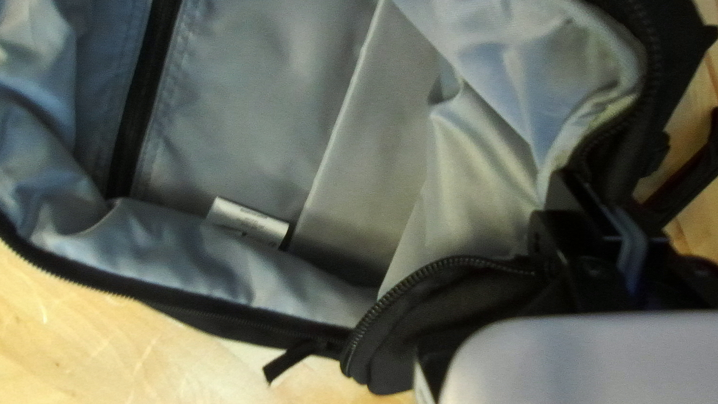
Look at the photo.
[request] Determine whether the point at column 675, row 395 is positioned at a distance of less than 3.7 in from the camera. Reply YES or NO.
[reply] YES
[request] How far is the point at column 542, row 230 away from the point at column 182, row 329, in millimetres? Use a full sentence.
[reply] The distance from the point at column 542, row 230 to the point at column 182, row 329 is 268 mm.
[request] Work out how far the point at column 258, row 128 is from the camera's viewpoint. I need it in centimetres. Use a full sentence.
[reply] From where the picture was taken, the point at column 258, row 128 is about 30.6 cm away.
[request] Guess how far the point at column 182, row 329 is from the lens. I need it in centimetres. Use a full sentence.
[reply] The camera is separated from the point at column 182, row 329 by 33.8 cm.
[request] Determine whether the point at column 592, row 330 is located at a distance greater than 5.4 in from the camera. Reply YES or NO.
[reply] NO
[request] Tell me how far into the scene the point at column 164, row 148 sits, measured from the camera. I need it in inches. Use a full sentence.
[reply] The camera sees the point at column 164, row 148 at a depth of 11.6 in.
